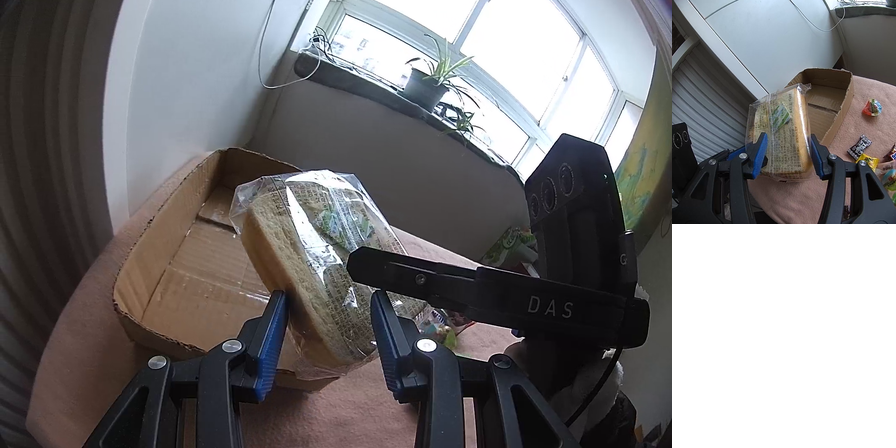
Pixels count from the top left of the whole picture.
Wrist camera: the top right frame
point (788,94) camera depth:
13.2 cm
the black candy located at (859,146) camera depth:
15.5 cm
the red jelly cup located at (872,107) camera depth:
16.9 cm
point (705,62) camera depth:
28.7 cm
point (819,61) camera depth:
46.4 cm
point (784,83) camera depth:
38.2 cm
